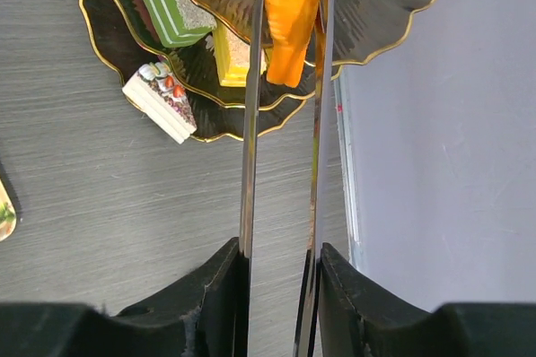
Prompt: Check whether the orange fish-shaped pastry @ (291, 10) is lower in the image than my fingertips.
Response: No.

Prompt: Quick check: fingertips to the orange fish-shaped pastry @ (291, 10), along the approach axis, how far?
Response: 2.5 inches.

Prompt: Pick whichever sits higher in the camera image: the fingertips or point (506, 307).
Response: The fingertips.

